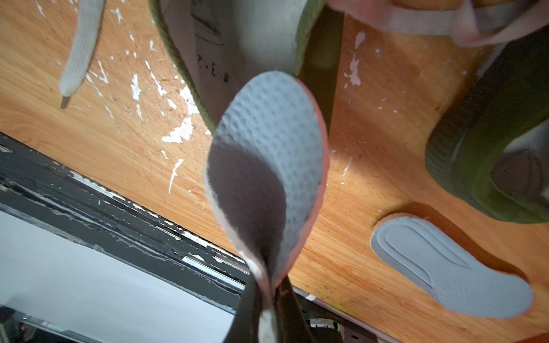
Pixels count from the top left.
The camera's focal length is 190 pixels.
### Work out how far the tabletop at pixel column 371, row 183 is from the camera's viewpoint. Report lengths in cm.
Estimated at 18.7 centimeters.

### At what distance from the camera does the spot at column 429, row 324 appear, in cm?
I'd say 29.0 centimeters.

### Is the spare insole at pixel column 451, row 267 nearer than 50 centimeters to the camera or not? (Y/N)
Y

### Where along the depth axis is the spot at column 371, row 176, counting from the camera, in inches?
I'd estimate 7.2 inches.

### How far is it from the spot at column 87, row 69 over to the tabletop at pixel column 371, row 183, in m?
It's about 0.273 meters.

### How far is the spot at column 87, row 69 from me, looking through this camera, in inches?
It's 6.5 inches away.

